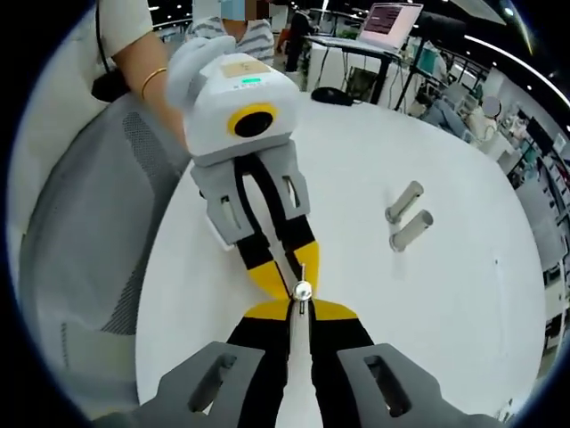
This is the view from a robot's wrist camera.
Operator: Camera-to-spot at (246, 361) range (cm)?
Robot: 5.1 centimetres.
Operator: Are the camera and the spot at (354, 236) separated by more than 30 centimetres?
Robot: Nope.
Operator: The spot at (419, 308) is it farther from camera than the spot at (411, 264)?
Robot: Nope.
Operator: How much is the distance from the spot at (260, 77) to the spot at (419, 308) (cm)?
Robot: 25.9 centimetres.
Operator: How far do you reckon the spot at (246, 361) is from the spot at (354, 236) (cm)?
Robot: 18.8 centimetres.
